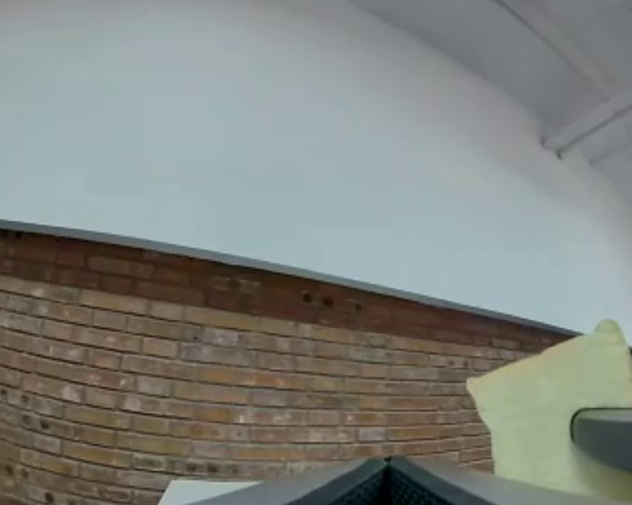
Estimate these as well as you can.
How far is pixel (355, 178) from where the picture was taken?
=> roughly 40.5 in
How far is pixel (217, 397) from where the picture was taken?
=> roughly 31.3 in
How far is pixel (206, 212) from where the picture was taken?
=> roughly 33.5 in
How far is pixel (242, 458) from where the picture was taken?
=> roughly 28.9 in
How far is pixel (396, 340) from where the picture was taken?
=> roughly 39.0 in
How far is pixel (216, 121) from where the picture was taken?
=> roughly 38.0 in
